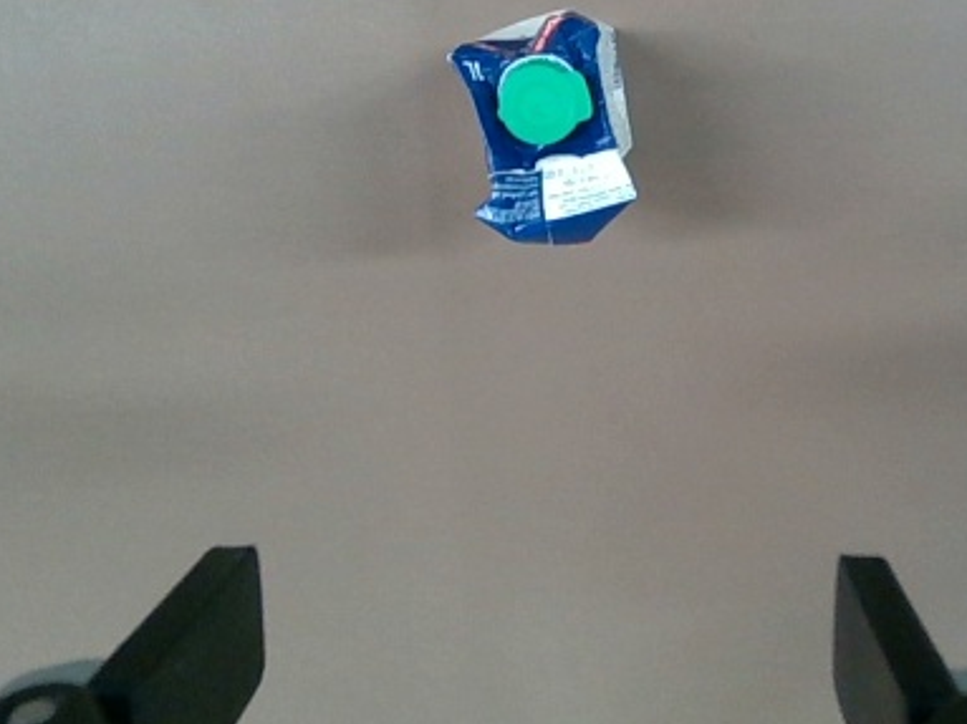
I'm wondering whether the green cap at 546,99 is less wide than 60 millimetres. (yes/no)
Yes.
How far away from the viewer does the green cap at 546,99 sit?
36 centimetres.
